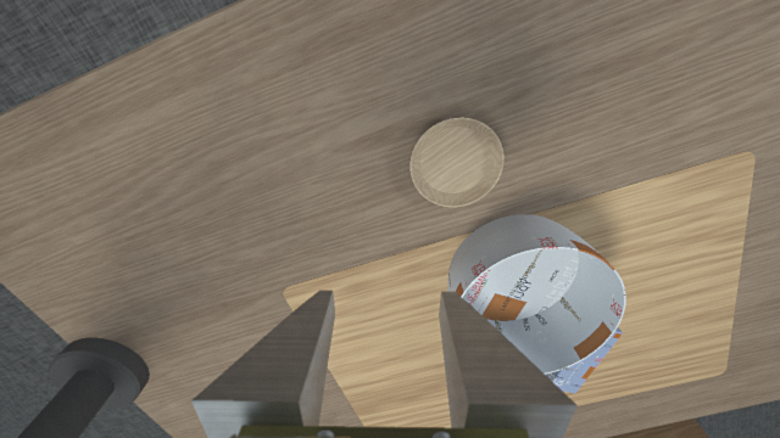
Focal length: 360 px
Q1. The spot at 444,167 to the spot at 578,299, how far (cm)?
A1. 18.4

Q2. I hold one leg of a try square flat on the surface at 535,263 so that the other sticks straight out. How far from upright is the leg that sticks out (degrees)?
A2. 0

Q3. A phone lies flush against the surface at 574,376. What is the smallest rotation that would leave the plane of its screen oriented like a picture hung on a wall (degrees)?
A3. 90

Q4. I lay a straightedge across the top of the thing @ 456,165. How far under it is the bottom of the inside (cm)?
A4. 0.9

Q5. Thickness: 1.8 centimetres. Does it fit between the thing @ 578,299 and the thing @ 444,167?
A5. Yes.

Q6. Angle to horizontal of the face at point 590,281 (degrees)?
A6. 82

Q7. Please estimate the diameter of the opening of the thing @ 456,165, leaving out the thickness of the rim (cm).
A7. 7.1

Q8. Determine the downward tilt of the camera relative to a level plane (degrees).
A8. 62

